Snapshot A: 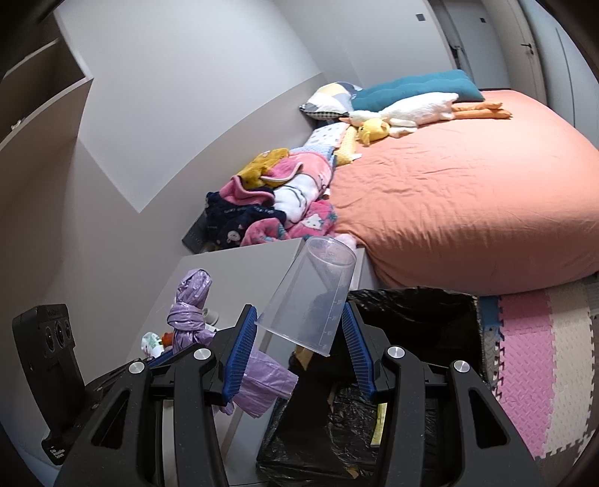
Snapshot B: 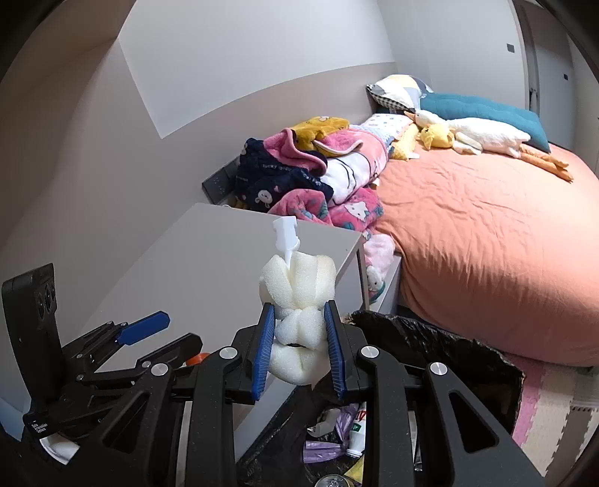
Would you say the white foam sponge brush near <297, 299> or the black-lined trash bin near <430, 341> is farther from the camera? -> black-lined trash bin
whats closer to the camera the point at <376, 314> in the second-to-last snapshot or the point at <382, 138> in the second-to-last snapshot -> point at <376, 314> in the second-to-last snapshot
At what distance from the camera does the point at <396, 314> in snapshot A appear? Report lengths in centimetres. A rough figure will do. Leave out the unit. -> 38
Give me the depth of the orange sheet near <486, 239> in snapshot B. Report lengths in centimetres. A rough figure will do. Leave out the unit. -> 57
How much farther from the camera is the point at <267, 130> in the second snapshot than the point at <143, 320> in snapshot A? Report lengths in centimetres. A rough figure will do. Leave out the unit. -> 17
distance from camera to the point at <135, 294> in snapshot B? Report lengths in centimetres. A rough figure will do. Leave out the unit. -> 40
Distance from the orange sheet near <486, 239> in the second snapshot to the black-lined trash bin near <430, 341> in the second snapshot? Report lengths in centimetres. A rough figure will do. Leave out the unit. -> 53
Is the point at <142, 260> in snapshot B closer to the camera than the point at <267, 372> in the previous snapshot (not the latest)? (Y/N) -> N.
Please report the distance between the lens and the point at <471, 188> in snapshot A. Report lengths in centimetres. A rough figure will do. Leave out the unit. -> 66
